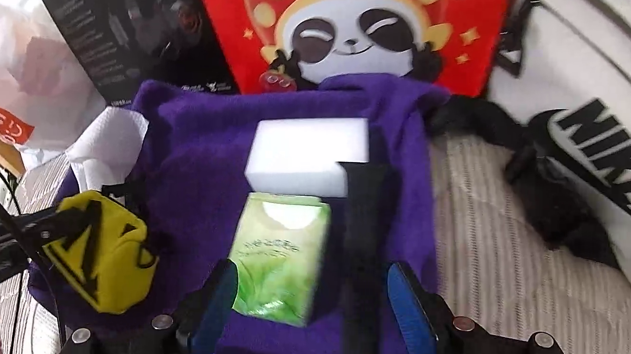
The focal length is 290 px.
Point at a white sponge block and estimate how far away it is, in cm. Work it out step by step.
Position in the image: (307, 157)
Edge pixels: (248, 157), (369, 157)
Size in pixels = 369 - 248 = 121 px
Physical size: about 8.2 cm
Distance from the camera = focal length * physical size / size in pixels = 290 * 8.2 / 121 = 19.7 cm
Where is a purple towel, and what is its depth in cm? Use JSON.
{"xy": [193, 162], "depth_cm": 24.5}
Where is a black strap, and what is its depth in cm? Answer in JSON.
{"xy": [362, 266], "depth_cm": 17.1}
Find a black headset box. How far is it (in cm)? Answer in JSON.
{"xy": [126, 10], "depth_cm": 19.7}
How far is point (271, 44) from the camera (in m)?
0.21
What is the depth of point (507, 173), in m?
0.19
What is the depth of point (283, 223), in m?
0.17
